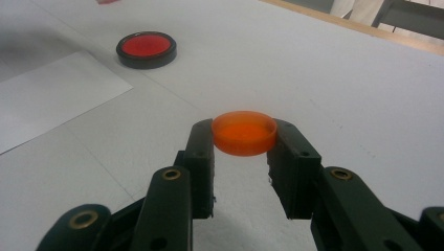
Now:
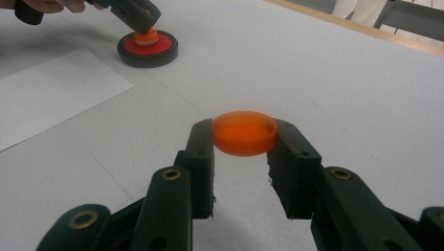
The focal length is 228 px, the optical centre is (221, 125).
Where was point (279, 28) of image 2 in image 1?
[276, 28]
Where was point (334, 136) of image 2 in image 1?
[332, 134]
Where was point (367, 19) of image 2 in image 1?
[365, 18]
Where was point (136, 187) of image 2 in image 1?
[137, 187]
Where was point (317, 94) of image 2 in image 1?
[315, 93]
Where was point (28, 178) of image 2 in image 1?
[30, 179]
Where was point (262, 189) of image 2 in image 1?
[261, 187]
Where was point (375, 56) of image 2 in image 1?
[372, 55]
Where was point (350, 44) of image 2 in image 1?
[347, 43]
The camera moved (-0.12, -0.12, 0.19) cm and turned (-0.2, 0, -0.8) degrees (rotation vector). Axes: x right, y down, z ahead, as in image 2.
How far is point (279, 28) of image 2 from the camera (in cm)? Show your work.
In image 1: (276, 28)
Lens distortion: small
With the camera's turn undone = (276, 28) rotated by (0.2, 0, 0.8) degrees = (277, 28)
Parallax in x = 277 - 279 = -2 px, too small to triangulate
Depth by eye ≈ 34.1 cm
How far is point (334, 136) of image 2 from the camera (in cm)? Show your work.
In image 1: (332, 134)
Lens distortion: small
With the camera's turn undone = (332, 134) rotated by (0.2, 0, 0.8) degrees = (332, 135)
Parallax in x = 332 - 334 = -2 px, too small to triangulate
Depth by eye ≈ 19.5 cm
